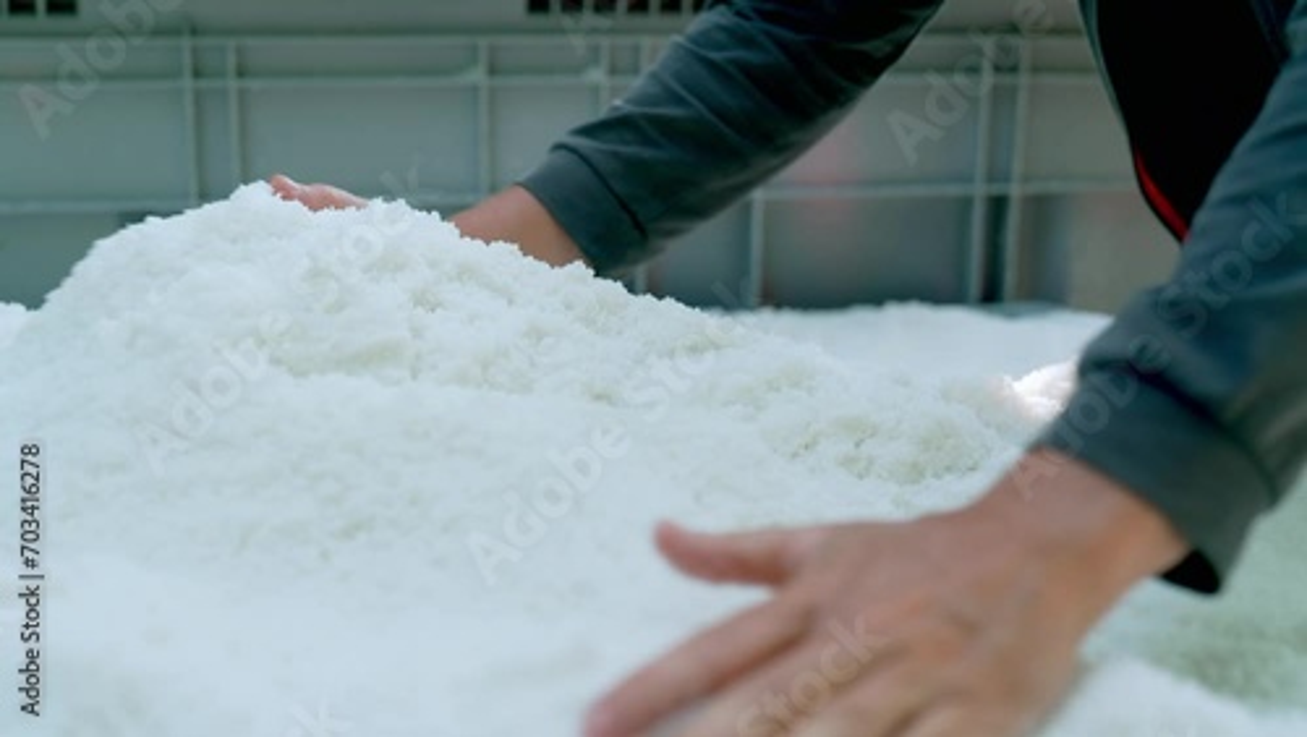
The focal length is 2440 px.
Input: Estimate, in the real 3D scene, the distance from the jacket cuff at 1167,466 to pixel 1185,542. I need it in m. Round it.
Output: Roughly 0.03 metres
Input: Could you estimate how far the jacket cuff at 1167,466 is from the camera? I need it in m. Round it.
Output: Roughly 0.91 metres
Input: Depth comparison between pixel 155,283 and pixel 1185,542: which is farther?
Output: Pixel 155,283
